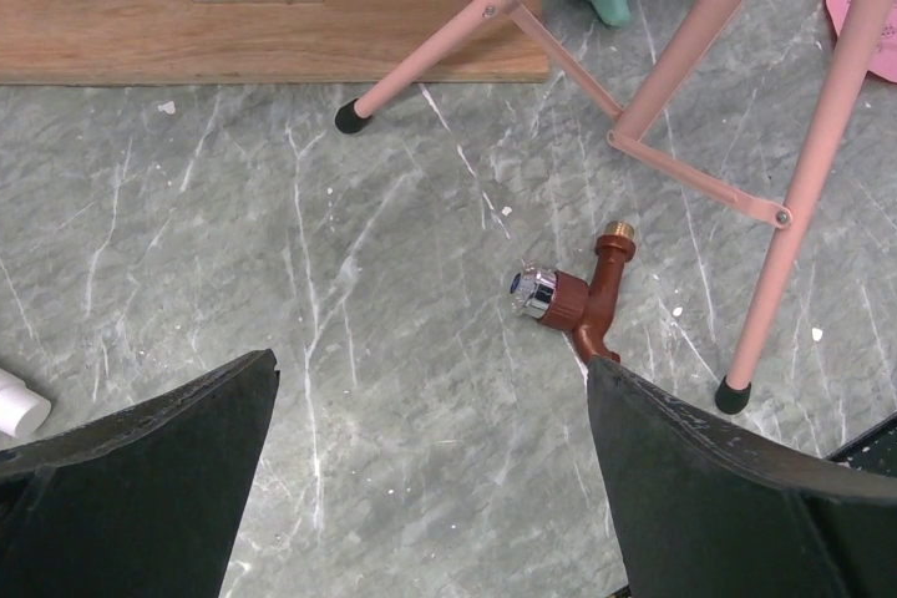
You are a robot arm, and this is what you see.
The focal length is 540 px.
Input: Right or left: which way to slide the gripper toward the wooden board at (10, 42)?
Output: Left.
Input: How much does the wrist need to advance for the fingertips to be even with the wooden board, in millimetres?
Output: 300 millimeters.
